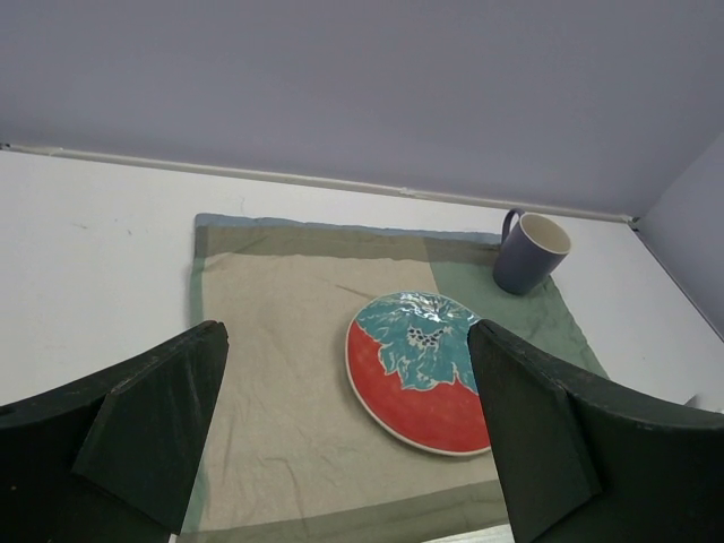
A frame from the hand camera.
- the plate @ (419, 373) horizontal offset from tool tip: right 2.7 inches
- the plate @ (419, 373) depth along approach from the jaw tips: 6.0 inches
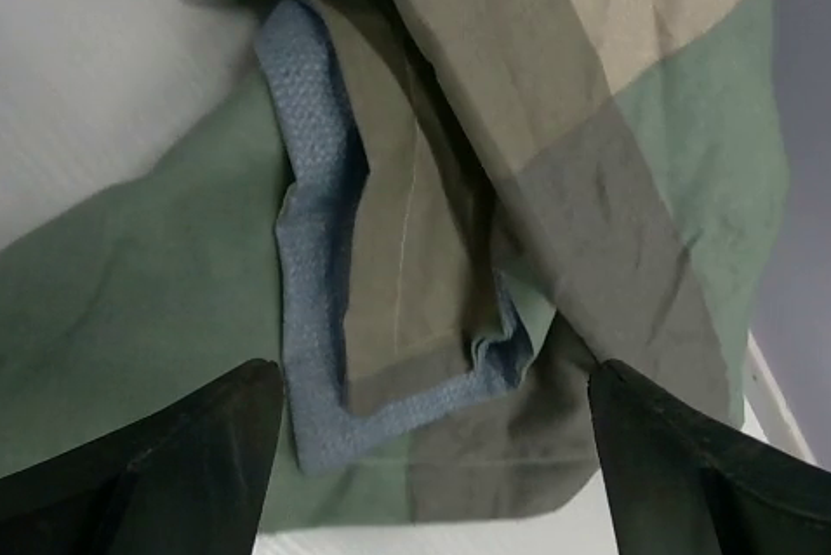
- the crumpled placemat @ (597, 134) horizontal offset from tool tip: right 1.7 inches
- the crumpled placemat @ (597, 134) depth along approach from the jaw tips: 2.8 inches
